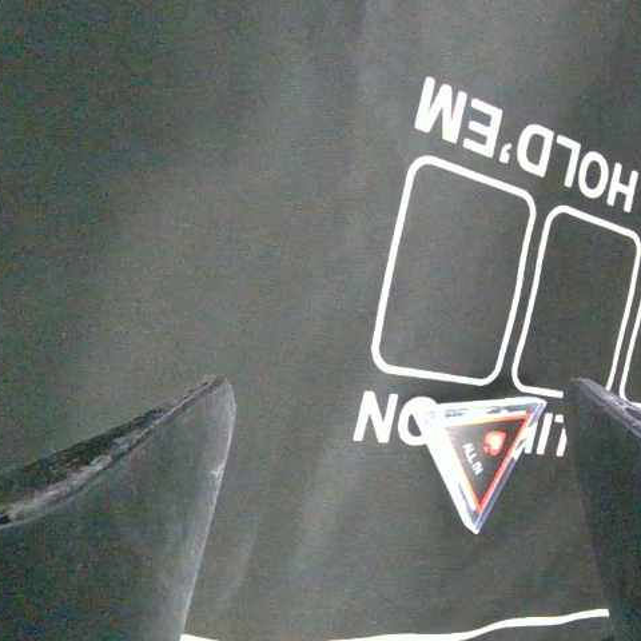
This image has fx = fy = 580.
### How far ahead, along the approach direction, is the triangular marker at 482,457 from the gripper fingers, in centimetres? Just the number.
4.0

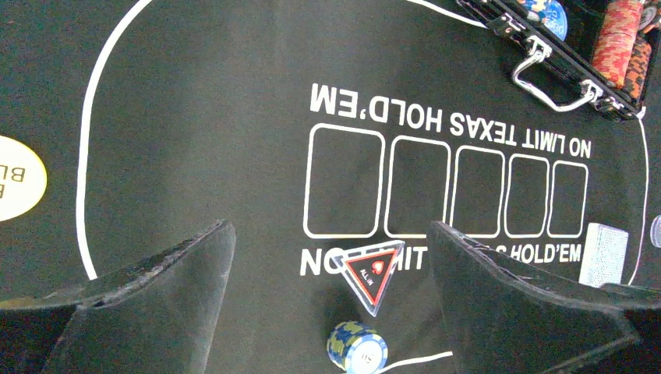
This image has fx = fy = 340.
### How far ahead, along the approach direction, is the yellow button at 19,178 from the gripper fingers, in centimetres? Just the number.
4.8

